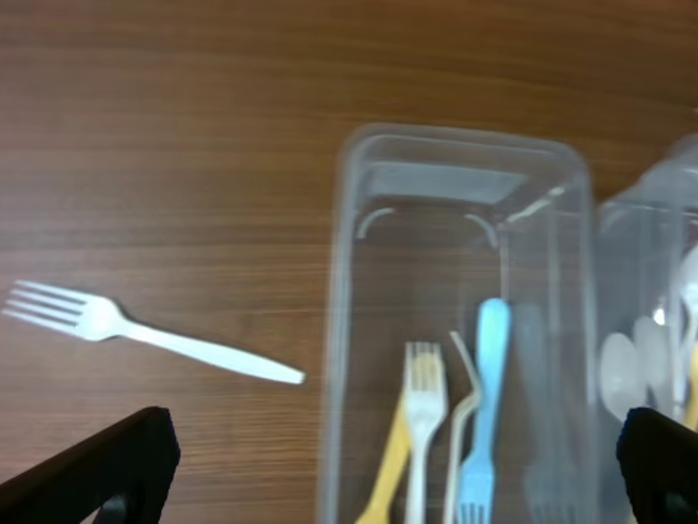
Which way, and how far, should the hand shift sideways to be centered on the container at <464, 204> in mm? Taken left-right from the claw, the container at <464, 204> is located 46 millimetres right.
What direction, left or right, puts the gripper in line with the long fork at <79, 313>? The side of the gripper that the long fork at <79, 313> is on is the left.
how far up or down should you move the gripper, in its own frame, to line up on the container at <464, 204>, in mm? For the arm to point straight at the container at <464, 204>, its up/down shift in the gripper's own frame is 42 millimetres down.
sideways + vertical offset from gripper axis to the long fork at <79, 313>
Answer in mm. To line the gripper up with the long fork at <79, 313> in its own frame, it should move 204 millimetres left and 87 millimetres down.
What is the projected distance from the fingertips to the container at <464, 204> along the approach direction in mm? Counting only the direction the gripper points, the container at <464, 204> is ahead of the jaw tips by 260 millimetres.
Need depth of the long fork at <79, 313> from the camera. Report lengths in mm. The distance between the lens and the long fork at <79, 313> is 296 millimetres.
